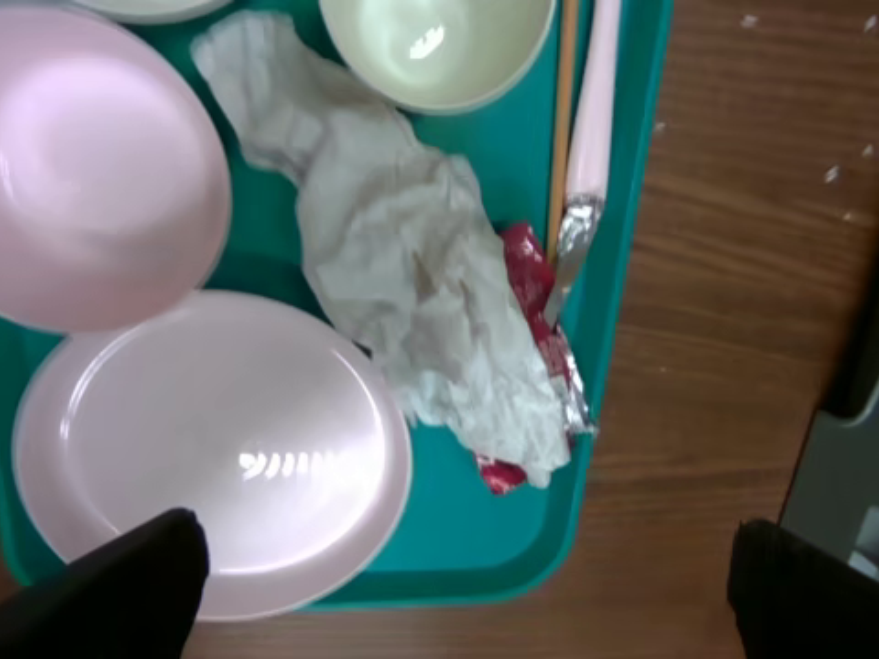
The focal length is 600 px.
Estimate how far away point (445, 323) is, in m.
0.245
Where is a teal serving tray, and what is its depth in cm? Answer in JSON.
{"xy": [478, 546], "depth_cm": 36.3}
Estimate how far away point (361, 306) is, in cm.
25.5
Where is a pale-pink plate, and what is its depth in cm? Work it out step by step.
Pixel: (218, 412)
Endpoints: (38, 371), (395, 528)
Size in the image = sqrt((395 - 38)**2 + (528 - 371)**2) = 390 px
Actual size ~ 18.6 cm
Distance = focal length * actual size / size in the image = 600 * 18.6 / 390 = 28.6 cm
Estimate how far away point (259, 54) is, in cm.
21.4
